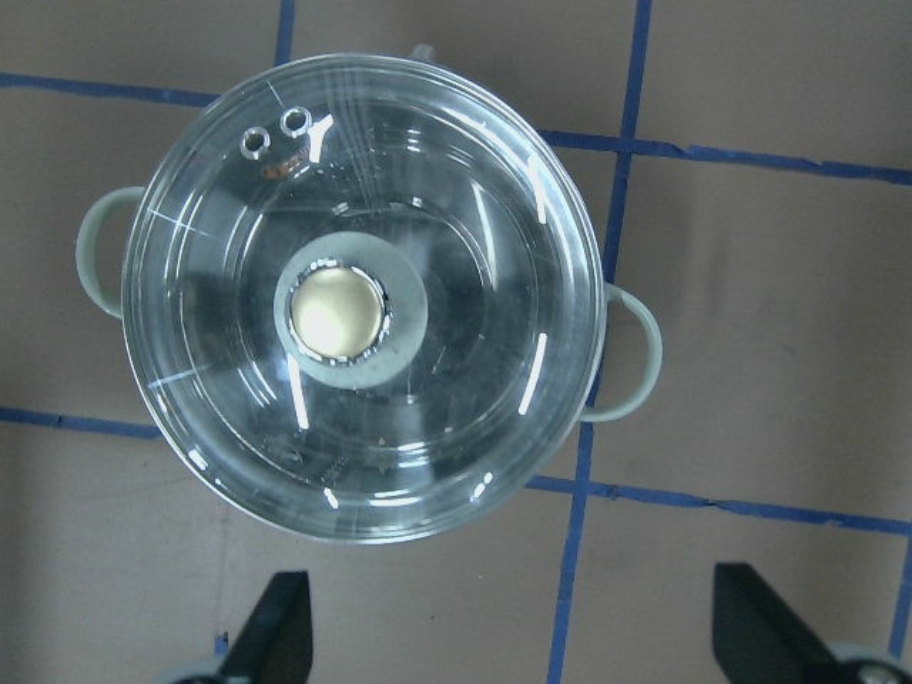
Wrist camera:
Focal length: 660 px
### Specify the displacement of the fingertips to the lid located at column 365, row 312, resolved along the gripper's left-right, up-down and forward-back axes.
5.1 centimetres to the left, 5.7 centimetres up and 11.9 centimetres forward

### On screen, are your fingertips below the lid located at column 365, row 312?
yes

